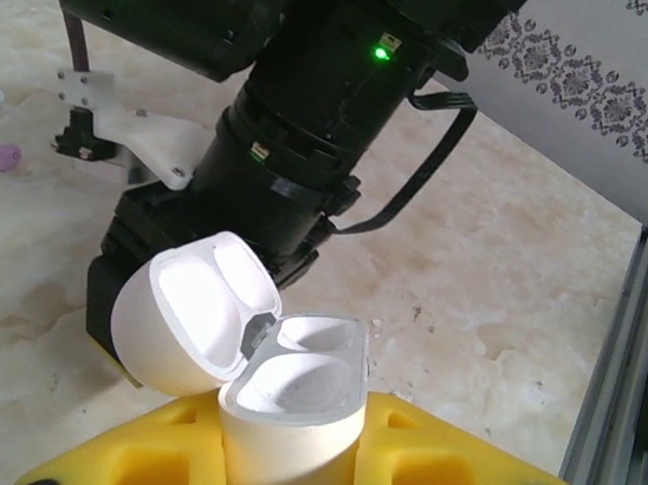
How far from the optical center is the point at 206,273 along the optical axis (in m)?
0.092

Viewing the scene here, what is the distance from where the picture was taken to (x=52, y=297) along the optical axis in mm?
293

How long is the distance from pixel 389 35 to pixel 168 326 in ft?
0.464

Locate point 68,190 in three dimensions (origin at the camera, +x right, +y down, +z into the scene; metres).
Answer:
(-0.169, -0.034, 0.349)

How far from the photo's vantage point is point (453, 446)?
74mm

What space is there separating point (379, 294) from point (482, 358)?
0.085 m

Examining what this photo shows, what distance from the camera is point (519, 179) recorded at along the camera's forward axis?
0.616 m

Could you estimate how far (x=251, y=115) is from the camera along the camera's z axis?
204mm

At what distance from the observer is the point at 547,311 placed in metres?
0.466

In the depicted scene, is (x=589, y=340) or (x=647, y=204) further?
(x=647, y=204)

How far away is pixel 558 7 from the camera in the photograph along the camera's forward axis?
679mm

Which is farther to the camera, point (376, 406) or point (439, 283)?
point (439, 283)

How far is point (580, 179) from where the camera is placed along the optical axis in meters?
0.748

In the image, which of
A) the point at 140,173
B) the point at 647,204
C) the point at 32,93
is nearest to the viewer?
the point at 140,173

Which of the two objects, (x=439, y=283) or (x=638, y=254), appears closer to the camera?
(x=439, y=283)

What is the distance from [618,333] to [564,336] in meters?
0.071

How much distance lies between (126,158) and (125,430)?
0.200 m

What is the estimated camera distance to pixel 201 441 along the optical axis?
71 millimetres

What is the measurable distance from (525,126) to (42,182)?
0.630 meters

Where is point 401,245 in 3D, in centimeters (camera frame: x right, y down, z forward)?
(6.2, 0.3, 44.9)

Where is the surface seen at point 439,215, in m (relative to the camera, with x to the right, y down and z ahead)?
(0.104, -0.025, 0.502)

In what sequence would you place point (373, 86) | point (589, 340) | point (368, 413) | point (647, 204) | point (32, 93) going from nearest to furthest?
point (368, 413) < point (373, 86) < point (32, 93) < point (589, 340) < point (647, 204)

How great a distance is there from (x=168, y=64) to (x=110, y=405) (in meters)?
0.345
